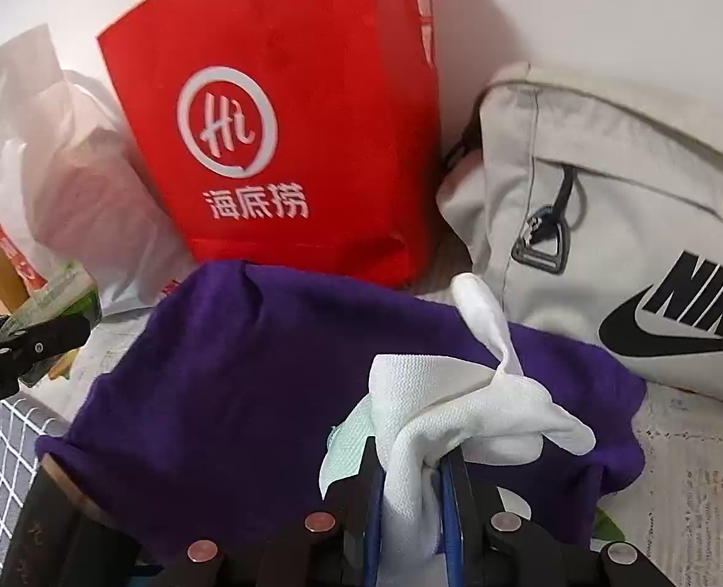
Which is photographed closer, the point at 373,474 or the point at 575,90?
the point at 373,474

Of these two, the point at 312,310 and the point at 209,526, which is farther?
the point at 312,310

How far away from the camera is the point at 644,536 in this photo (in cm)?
13.4

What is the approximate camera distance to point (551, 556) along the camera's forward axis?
0.053m

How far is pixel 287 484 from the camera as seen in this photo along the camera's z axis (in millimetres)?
200

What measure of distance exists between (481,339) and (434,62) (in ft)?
0.745

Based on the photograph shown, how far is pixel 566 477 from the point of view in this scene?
0.155m

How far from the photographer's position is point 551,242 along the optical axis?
0.198 m

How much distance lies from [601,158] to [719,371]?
156 millimetres

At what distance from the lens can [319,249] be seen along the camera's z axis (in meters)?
0.282

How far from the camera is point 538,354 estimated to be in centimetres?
20.3

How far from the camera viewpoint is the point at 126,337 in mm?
337

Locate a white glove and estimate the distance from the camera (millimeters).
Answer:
(448, 425), 97 millimeters

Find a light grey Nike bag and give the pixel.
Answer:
(663, 239)

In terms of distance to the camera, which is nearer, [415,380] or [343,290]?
[415,380]

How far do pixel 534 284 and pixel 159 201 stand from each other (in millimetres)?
358

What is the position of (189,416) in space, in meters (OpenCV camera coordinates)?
(-0.127, 0.083, 0.245)

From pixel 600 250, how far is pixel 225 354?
0.270 metres

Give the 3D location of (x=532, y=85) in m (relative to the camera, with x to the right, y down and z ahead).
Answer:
(0.093, -0.127, 0.183)
